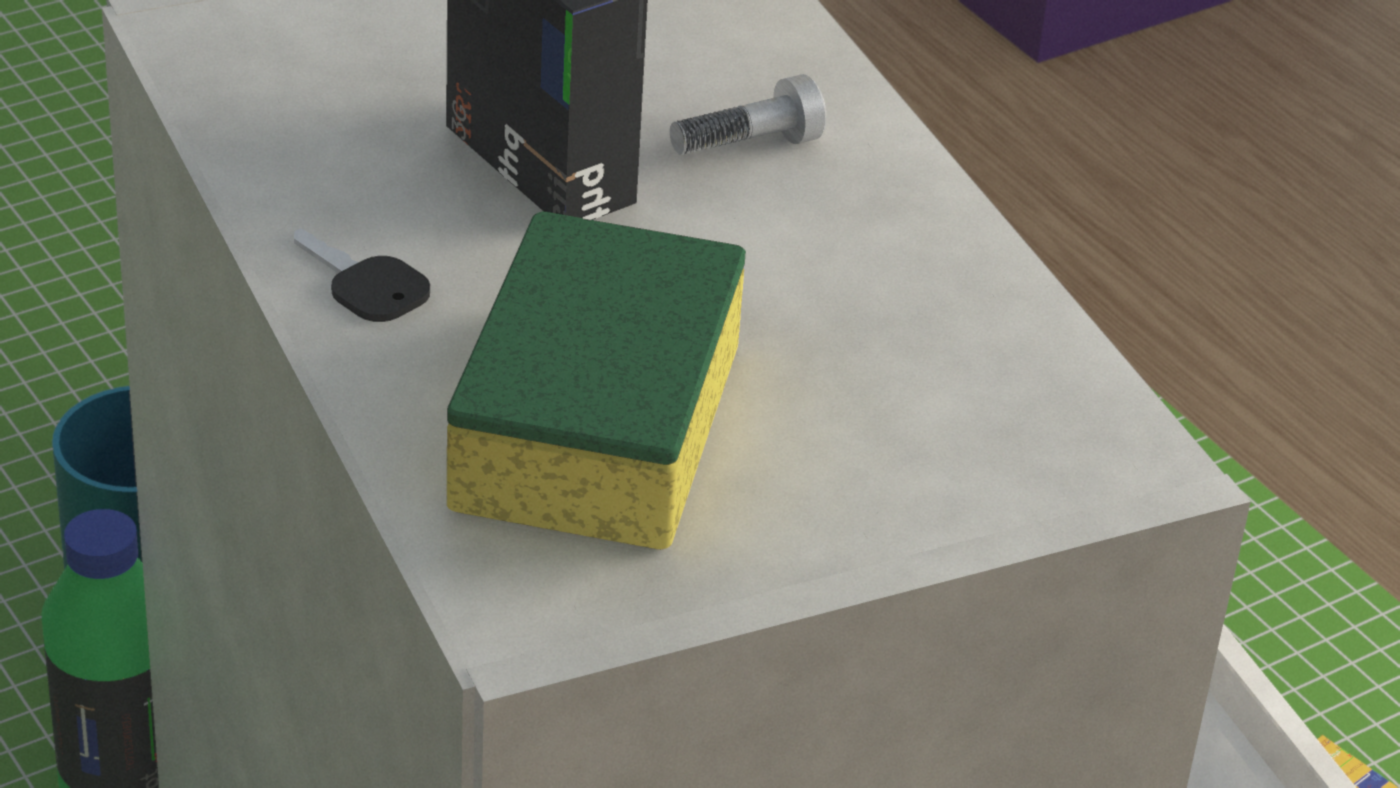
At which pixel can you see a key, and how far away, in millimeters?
(369, 281), 976 millimeters

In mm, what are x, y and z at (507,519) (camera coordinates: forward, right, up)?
(891, -56, -36)

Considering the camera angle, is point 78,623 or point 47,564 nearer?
point 78,623

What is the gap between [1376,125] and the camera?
3.212 meters

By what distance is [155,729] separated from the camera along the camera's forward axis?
132.3 centimetres

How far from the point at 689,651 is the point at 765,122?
0.248 metres

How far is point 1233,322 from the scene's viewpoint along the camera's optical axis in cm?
292.8

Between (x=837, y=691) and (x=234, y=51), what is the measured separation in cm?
34.5

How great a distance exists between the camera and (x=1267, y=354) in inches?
113.84

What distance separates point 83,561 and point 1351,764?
555 mm

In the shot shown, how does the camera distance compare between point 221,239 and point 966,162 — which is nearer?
point 221,239

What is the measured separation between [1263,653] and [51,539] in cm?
59.8

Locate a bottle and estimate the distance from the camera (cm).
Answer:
(100, 658), 130.9 cm

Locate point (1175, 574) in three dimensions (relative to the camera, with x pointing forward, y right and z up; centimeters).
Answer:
(92.7, 14.3, -5.4)

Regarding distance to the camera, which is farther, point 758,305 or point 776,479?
point 758,305

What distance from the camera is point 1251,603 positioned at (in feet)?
5.025

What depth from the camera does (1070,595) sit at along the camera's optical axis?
35.90 inches

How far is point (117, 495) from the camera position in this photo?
138.8 cm

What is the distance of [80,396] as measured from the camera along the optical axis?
1.605 m
